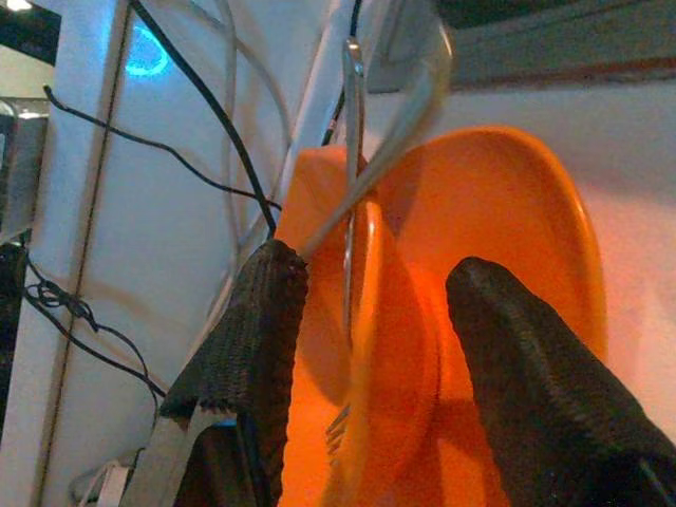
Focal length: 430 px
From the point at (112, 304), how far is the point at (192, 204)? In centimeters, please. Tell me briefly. Somewhere around 13.2 cm.
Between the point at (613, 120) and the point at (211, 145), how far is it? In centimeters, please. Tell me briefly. 33.6 cm or so.
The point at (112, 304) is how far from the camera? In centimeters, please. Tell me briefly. Looks like 42.8 cm.
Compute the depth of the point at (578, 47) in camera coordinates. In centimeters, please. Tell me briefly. It's roughly 14.7 cm from the lens.
